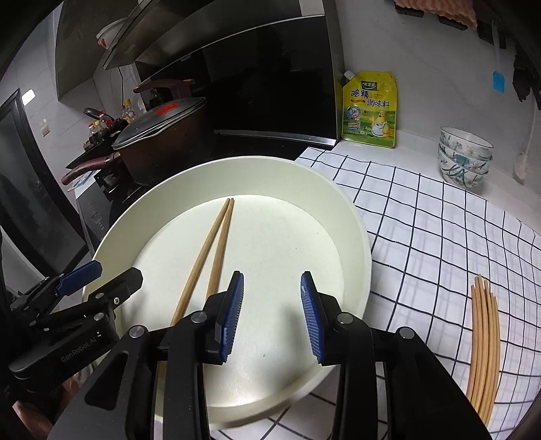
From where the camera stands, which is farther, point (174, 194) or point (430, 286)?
point (174, 194)

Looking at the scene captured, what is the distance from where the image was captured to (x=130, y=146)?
24.3 centimetres

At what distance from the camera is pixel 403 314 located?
0.544 feet

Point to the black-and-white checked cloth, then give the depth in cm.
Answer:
[440, 237], 21.2 cm

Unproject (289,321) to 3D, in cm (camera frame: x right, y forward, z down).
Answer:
(1.6, 16.6, 7.7)

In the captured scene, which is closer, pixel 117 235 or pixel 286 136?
pixel 117 235

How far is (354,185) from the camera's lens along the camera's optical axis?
30.3 centimetres

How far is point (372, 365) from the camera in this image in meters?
0.051

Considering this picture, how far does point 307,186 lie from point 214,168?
0.130 meters

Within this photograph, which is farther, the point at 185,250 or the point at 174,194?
the point at 174,194

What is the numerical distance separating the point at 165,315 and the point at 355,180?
324 millimetres

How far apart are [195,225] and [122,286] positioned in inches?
6.16

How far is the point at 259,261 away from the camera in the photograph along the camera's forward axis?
21.2 centimetres

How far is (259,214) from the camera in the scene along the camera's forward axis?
0.259m

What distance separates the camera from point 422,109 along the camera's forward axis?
0.976 ft

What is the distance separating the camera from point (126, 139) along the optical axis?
0.235m

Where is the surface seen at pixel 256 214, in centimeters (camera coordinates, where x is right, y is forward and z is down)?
(-2.0, 26.1, -2.1)

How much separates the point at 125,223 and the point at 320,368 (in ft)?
0.889
